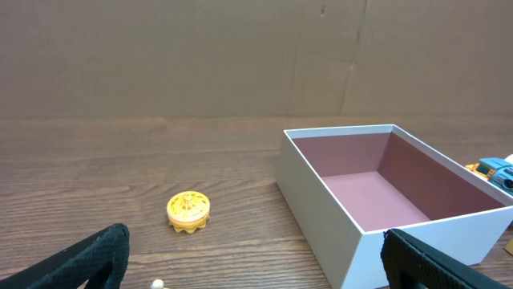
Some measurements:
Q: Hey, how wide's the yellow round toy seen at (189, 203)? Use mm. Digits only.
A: 49
